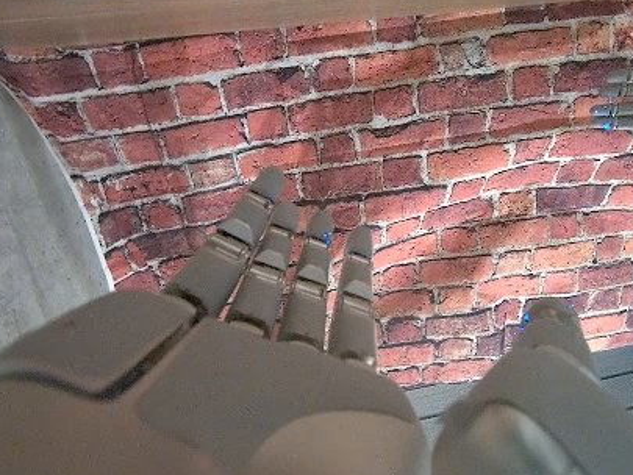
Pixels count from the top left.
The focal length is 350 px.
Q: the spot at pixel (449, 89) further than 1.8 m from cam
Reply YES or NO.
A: NO.
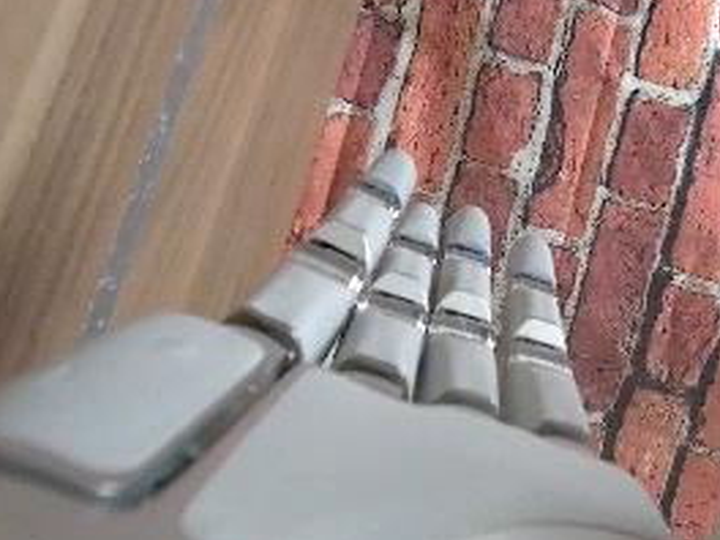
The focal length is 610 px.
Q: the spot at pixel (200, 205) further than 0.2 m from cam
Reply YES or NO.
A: YES.
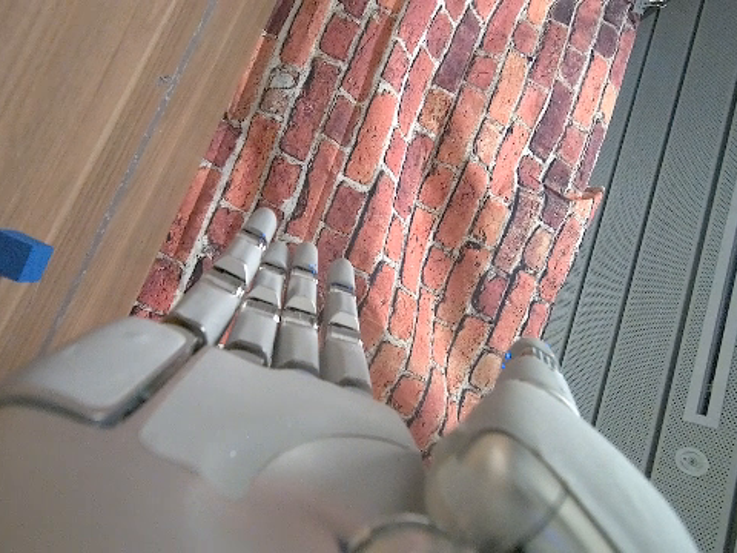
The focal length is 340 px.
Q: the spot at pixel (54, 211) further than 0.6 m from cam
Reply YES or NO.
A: NO.
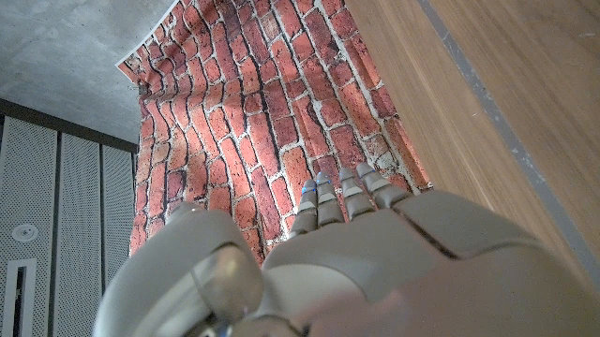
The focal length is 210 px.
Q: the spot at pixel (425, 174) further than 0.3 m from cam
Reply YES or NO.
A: YES.
